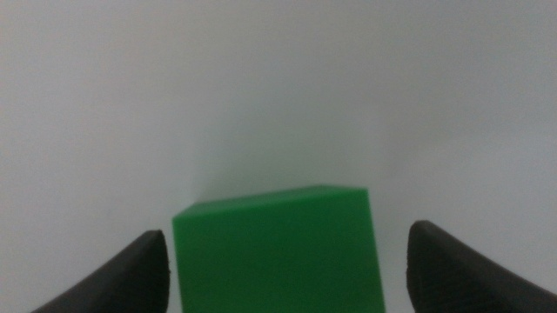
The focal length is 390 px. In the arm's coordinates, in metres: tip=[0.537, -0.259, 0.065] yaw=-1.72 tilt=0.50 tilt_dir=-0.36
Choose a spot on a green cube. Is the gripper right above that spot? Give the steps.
Green cube: pixel (278, 255)
Going straight down, the gripper lands at: (295, 253)
Error right in the picture ≈ -0.006 m
Error up in the picture ≈ 0.001 m
Picture right, in the arm's axes = (cos(yaw), sin(yaw)) = (cos(-1.72), sin(-1.72)) = (-0.149, -0.989)
Picture up, in the arm's axes = (-sin(yaw), cos(yaw)) = (0.989, -0.149)
Move = error right × picture right + error up × picture up = -0.006 × (-0.149, -0.989) + 0.001 × (0.989, -0.149) = (0.002, 0.006) m
Goal = tip + move = (0.537, -0.259) + (0.002, 0.006) = (0.539, -0.253) m
Distance to move = √(0.002² + 0.006²) = 0.006 m
Lined up (within 0.02 m)? 0.006 < 0.02, so yes
